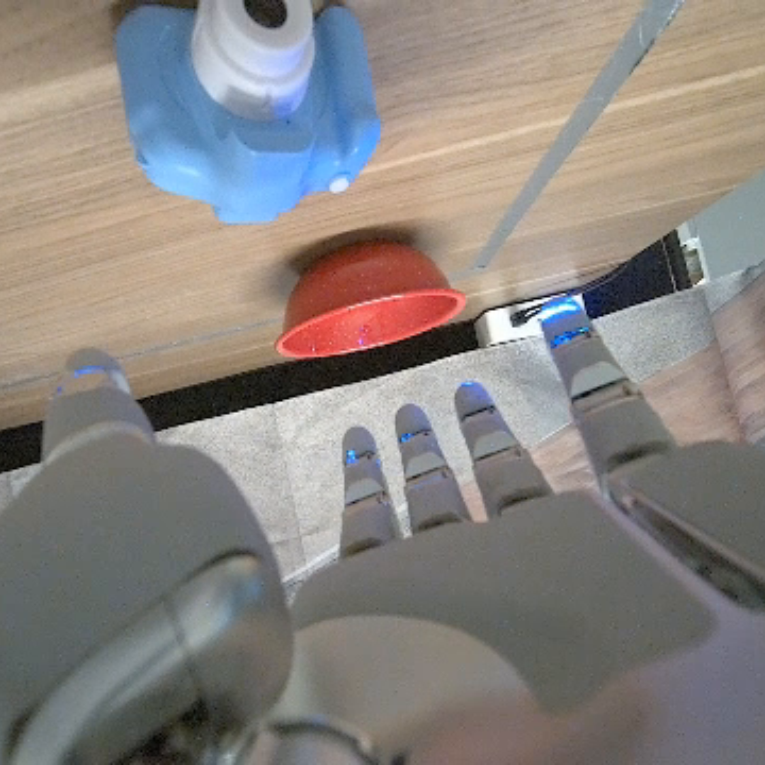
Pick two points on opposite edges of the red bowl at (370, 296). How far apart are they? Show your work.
Actual size ≈ 11.9 cm
Edge pixels: (286, 315), (442, 276)
Size in the image = √((442 − 286)² + (315 − 276)²) = 161 px
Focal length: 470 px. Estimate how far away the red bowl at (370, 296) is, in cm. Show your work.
Distance from the camera = focal length × actual size ÷ size in the image = 470 × 11.9 ÷ 161 = 34.7 cm
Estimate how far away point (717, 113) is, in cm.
28.8
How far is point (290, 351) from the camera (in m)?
0.42
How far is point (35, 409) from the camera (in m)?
0.71
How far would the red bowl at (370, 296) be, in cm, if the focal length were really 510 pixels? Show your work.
Distance from the camera = focal length × actual size ÷ size in the image = 510 × 11.9 ÷ 161 = 37.7 cm
